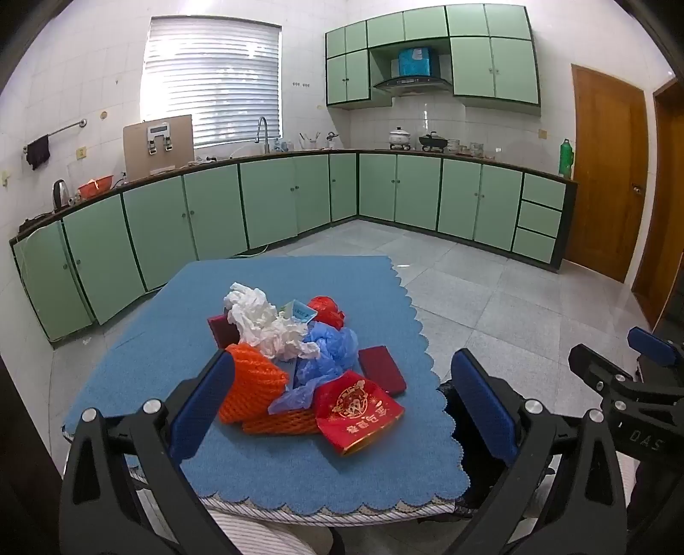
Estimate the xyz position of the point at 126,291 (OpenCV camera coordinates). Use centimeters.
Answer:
(-134.1, 6.8, 120.1)

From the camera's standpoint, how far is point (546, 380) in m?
0.805

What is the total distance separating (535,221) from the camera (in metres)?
1.634

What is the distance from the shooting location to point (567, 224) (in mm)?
1455

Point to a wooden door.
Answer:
(607,171)

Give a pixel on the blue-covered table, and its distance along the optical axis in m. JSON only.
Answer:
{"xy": [141, 367], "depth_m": 0.311}

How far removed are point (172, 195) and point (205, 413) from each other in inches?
67.17

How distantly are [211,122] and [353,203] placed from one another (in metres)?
1.629

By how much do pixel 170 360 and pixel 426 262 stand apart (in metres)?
1.747

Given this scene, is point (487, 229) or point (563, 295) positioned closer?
point (563, 295)

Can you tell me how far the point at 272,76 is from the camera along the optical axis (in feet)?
6.414

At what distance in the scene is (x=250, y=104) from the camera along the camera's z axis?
1.926 meters

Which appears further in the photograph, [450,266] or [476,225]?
[476,225]

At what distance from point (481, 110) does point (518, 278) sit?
5.566 ft

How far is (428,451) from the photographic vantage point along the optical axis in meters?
0.224

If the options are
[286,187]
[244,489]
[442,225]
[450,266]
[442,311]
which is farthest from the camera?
[442,225]

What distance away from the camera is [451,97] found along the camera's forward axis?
2.061 meters

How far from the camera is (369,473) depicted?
8.27 inches

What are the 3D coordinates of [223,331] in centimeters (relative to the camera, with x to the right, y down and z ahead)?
(-16.0, 6.7, 31.7)
